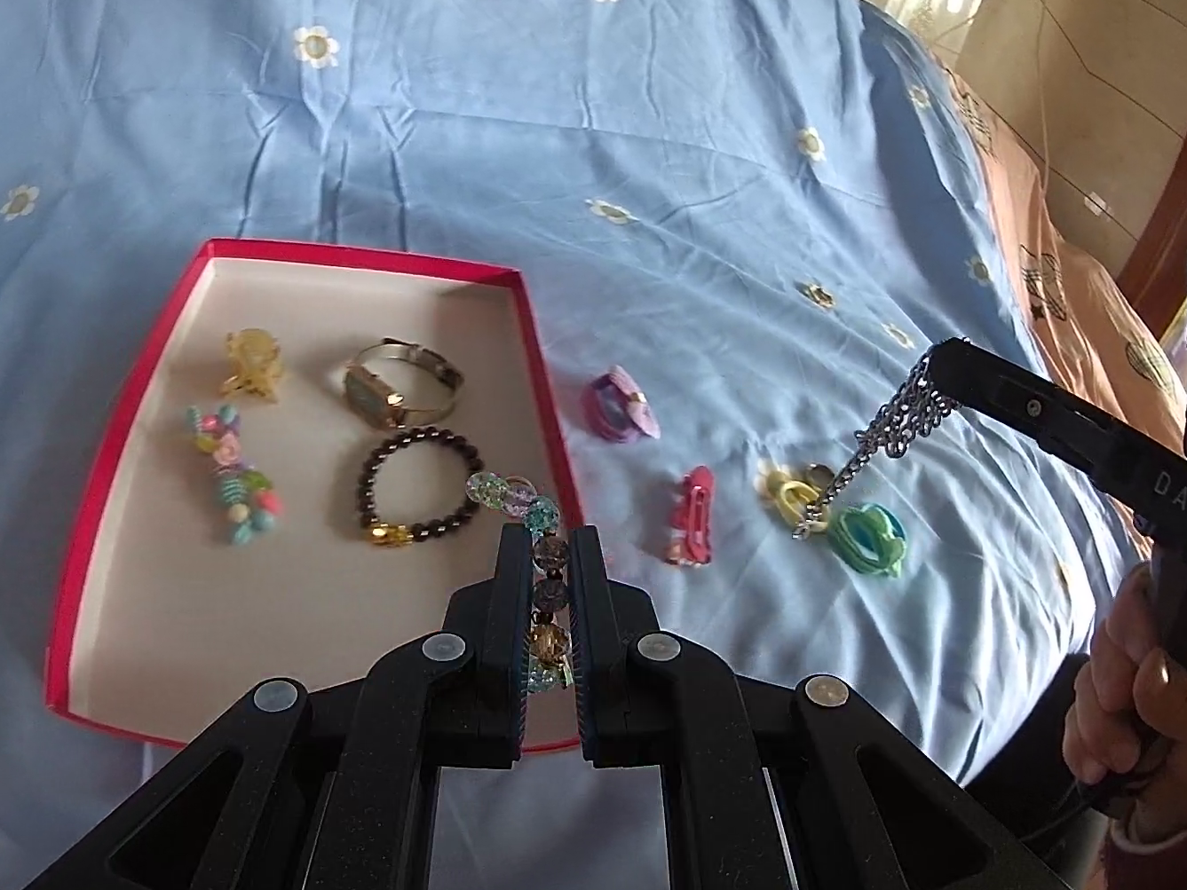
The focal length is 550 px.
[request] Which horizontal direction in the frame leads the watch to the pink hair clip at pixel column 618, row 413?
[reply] Right.
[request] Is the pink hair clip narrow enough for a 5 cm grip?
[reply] Yes.
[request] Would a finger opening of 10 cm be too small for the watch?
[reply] No.
